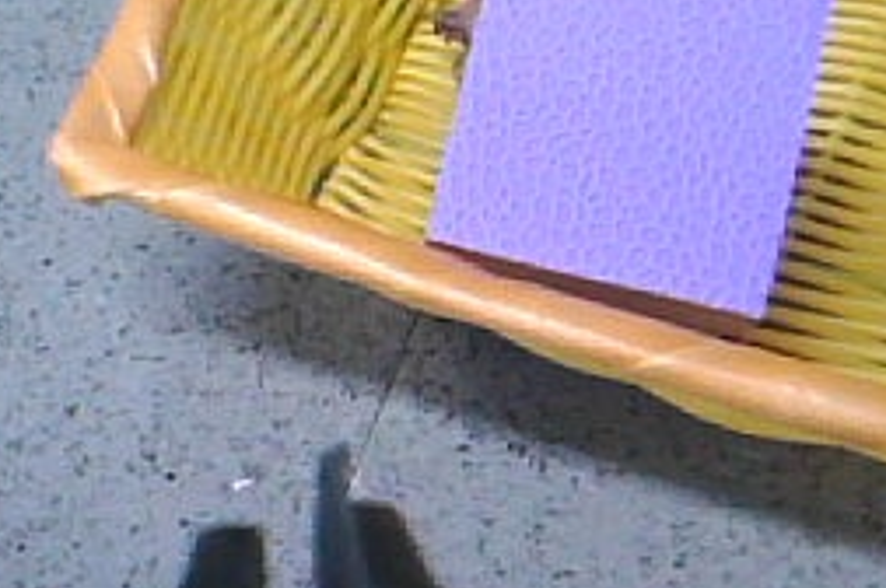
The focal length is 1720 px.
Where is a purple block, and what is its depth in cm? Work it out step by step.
Location: (639, 82)
Opposite edges: (464, 83), (799, 156)
Apparent size = sqrt((799 - 464)^2 + (156 - 83)^2) = 343 px
Physical size ≈ 5.9 cm
Distance = focal length * physical size / apparent size = 1720 * 5.9 / 343 = 29.6 cm
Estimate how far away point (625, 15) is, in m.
0.305
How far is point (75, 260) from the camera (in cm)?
37.7
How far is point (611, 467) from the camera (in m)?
0.344
